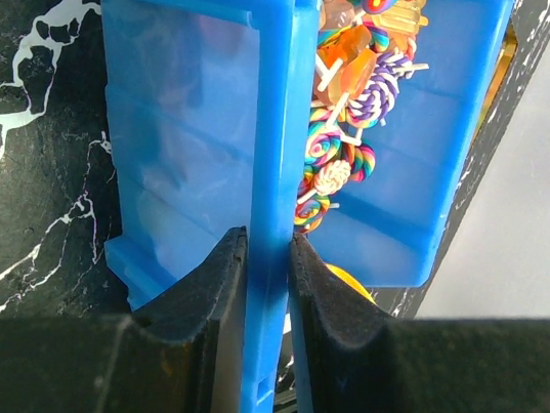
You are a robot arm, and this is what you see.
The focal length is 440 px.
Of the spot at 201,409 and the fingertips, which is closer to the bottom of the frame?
The spot at 201,409.

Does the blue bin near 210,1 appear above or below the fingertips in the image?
Above.

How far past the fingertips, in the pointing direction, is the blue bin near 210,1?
Roughly 3.1 cm.

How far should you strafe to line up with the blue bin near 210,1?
1.4 cm to the left.

